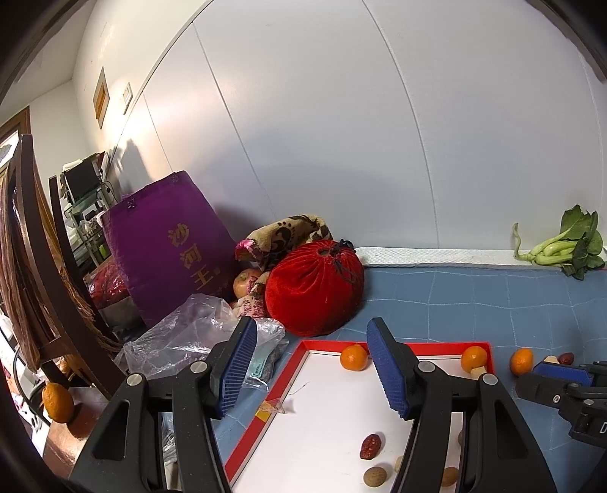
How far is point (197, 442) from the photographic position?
0.042m

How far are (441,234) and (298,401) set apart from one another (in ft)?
1.248

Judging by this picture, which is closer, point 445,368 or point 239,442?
point 239,442

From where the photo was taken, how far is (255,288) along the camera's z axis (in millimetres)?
421

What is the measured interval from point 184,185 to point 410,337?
48.5 cm

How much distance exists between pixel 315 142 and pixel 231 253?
30.3cm

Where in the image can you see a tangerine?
(58,402)

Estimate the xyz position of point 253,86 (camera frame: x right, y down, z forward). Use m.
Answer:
(-0.119, -0.373, 0.387)

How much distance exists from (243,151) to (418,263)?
1.536 feet

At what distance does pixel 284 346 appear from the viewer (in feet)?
1.159

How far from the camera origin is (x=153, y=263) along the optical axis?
36.5cm

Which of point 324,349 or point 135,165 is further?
point 135,165

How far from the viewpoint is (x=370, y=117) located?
33.7 cm

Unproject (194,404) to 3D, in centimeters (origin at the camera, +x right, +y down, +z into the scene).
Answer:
(-3.6, 4.5, 5.6)

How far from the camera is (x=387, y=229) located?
1.496 ft

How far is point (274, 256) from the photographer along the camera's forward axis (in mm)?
440

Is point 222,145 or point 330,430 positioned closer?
point 330,430

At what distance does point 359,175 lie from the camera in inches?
16.42

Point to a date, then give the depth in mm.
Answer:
(371, 446), 169 mm
